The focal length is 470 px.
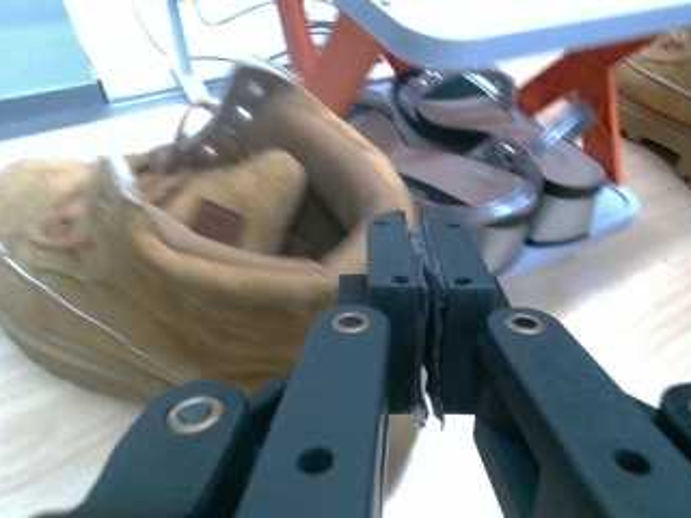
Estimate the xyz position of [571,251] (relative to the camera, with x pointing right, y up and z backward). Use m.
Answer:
(0.164, 0.006, -0.328)

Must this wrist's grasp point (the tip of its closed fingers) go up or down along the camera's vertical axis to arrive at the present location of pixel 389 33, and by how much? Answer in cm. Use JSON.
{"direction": "up", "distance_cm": 7.9}

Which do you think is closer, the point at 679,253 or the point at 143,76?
the point at 679,253

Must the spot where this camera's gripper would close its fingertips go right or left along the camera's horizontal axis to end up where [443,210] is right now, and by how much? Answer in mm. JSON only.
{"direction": "right", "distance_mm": 41}

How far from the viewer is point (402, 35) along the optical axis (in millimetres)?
168

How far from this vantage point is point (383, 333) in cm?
7.3

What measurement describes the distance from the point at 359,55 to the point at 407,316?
0.529 feet

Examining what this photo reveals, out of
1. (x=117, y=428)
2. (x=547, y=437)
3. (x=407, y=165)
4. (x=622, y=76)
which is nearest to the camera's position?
(x=547, y=437)

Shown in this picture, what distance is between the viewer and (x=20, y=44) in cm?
135.1

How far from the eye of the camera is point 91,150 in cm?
38.6

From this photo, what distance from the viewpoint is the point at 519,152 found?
11.51 inches

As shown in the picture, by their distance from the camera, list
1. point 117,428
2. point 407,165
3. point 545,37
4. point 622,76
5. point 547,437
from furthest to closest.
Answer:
point 622,76
point 407,165
point 117,428
point 545,37
point 547,437

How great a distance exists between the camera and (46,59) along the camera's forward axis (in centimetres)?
140.5

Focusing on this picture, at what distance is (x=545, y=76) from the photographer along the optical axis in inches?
15.44

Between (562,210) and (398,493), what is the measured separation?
0.197 metres

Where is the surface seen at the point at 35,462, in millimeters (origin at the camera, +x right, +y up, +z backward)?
(-144, -95, -229)

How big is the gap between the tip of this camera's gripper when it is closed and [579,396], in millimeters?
56

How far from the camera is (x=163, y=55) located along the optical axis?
1769 millimetres

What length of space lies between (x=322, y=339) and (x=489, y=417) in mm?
32

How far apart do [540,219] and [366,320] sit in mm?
259

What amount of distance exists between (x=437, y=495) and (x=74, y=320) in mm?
183

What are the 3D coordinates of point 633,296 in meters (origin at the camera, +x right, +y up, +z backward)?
(0.196, -0.026, -0.302)

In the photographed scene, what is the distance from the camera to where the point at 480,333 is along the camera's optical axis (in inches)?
3.27

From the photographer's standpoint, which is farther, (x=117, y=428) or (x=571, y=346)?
(x=117, y=428)

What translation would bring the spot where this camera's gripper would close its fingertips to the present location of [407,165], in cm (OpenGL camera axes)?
(2.8, 5.8, -20.2)

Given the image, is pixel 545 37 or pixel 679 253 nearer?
pixel 545 37
